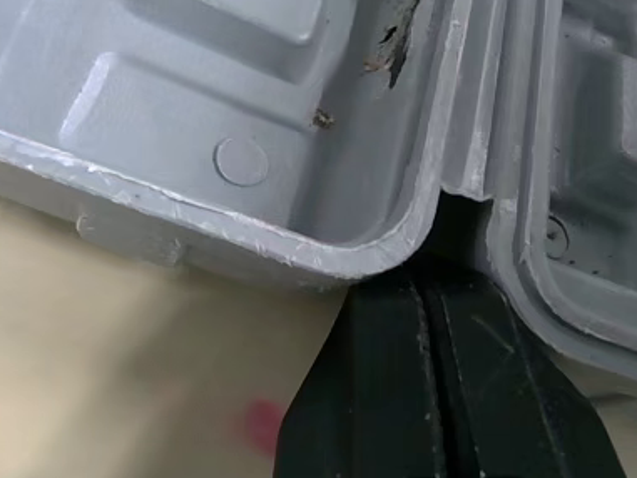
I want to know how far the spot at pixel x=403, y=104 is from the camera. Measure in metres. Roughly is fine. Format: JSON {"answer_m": 0.09}
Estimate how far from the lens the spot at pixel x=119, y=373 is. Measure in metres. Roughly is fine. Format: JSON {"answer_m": 0.09}
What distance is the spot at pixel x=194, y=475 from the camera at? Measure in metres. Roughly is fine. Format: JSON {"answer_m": 0.09}
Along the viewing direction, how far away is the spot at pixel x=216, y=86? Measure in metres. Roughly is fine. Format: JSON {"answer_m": 0.10}
